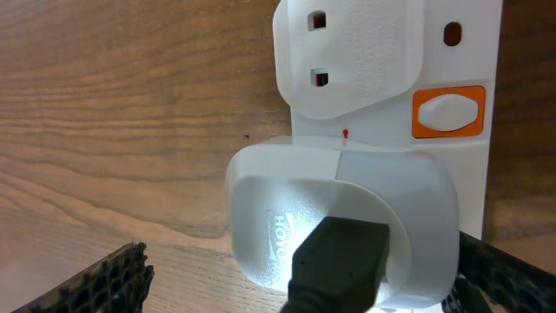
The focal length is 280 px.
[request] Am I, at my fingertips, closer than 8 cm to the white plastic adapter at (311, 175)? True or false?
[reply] true
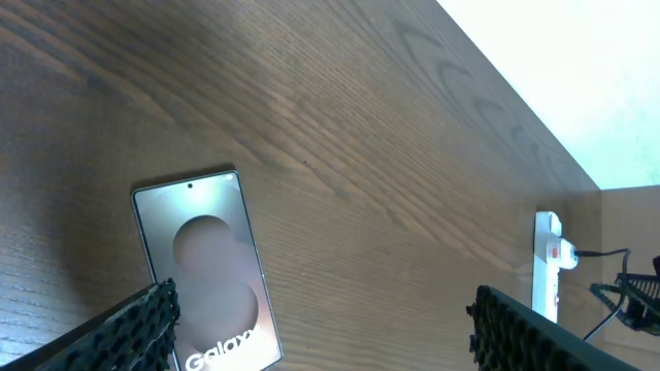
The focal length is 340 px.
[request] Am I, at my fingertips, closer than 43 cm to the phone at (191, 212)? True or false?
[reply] true
